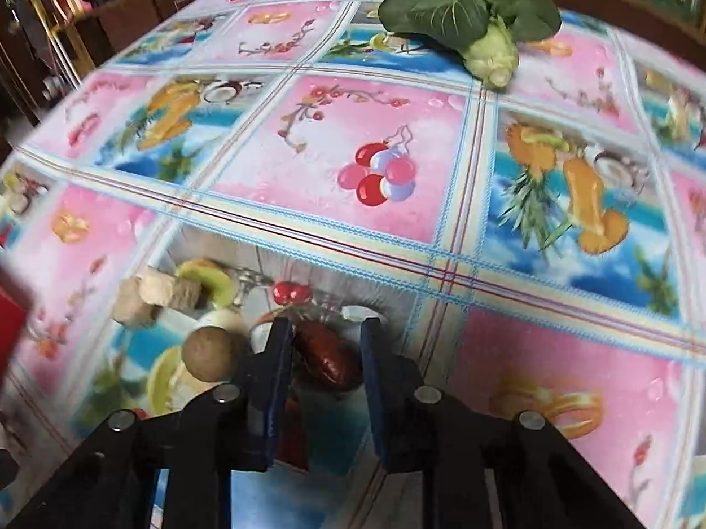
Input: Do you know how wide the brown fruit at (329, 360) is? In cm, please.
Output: About 1.7 cm
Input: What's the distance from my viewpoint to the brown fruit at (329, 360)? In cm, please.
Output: About 11.5 cm
